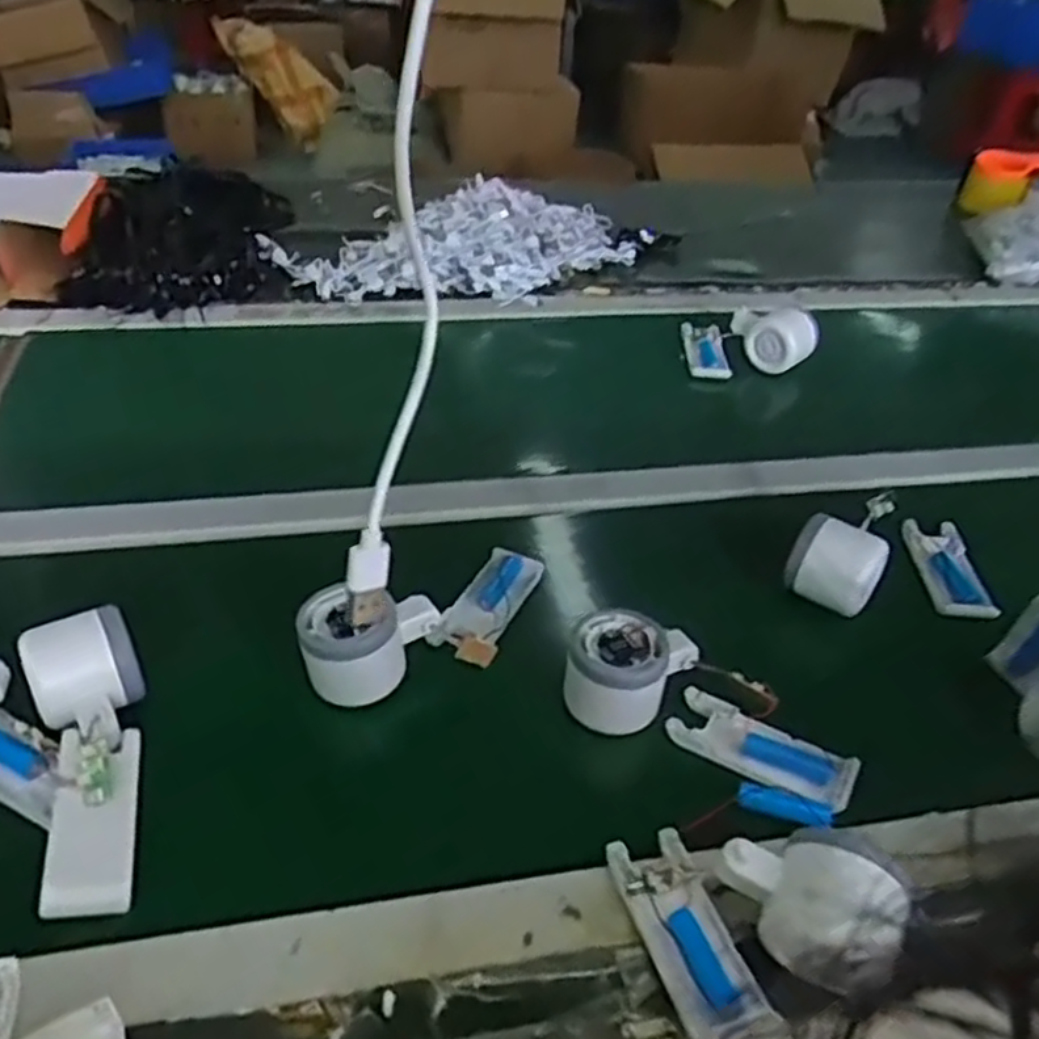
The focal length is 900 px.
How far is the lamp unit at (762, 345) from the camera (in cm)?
92.0
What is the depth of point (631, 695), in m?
0.505
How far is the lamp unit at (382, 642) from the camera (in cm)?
58.1
